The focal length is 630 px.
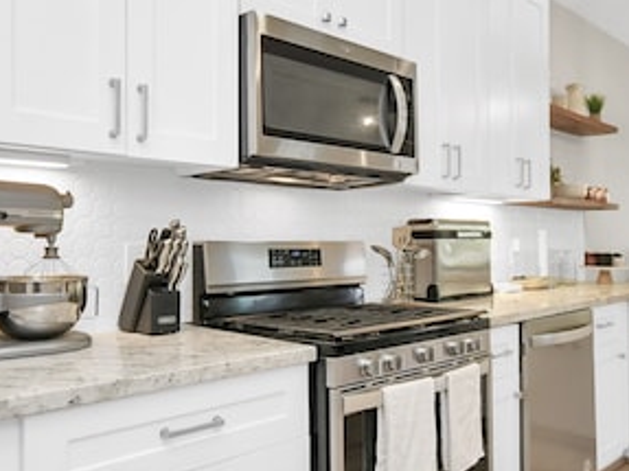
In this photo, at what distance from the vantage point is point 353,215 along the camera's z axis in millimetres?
2704

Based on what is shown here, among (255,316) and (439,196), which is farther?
(439,196)

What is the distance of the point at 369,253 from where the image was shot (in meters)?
2.77

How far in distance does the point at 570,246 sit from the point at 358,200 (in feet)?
6.79

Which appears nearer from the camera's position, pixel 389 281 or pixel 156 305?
pixel 156 305

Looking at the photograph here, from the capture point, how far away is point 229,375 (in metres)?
1.46

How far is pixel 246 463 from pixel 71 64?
1.05m

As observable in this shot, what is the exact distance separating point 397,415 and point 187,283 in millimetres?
816

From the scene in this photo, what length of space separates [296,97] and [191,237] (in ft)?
1.94

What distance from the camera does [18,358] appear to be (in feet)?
4.86

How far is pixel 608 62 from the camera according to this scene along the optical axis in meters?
4.59

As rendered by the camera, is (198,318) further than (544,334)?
No

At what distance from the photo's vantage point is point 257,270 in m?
2.19

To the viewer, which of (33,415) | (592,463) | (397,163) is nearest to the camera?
(33,415)

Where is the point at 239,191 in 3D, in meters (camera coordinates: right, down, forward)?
(-0.27, -0.16, 2.30)

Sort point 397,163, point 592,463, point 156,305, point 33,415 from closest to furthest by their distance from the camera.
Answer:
point 33,415, point 156,305, point 397,163, point 592,463

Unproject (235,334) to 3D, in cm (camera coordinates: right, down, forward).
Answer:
(-23, 29, 189)

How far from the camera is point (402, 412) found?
5.78 feet

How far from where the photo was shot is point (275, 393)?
1.57 metres

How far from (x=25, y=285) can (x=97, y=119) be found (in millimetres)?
442

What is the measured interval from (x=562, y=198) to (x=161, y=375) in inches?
115

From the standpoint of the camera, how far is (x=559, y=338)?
261 cm

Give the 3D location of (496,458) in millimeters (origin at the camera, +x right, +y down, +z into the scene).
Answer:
(692, 847, 2346)
